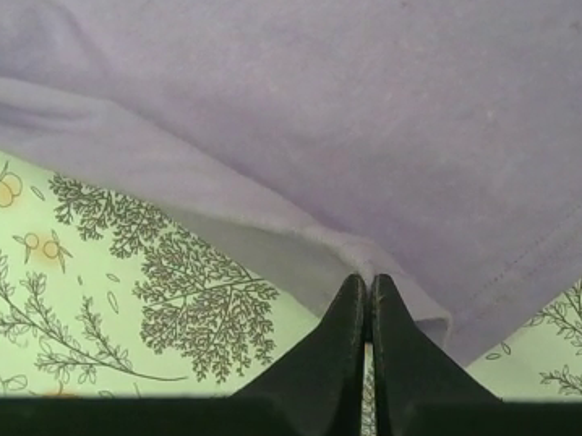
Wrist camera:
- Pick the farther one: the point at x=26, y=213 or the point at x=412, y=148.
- It's the point at x=26, y=213.
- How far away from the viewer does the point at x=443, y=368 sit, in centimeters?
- Looks like 9.0 centimetres.
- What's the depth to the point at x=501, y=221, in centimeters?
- Somewhere near 21.6 centimetres.
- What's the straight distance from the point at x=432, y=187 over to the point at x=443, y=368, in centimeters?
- Looks like 13.8 centimetres.
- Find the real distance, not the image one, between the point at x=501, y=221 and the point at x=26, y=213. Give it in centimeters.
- 18.5 centimetres
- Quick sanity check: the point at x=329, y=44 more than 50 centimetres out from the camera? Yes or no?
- no
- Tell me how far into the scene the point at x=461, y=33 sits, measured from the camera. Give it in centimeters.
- 21.4 centimetres from the camera.
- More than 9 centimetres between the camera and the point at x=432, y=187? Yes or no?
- yes
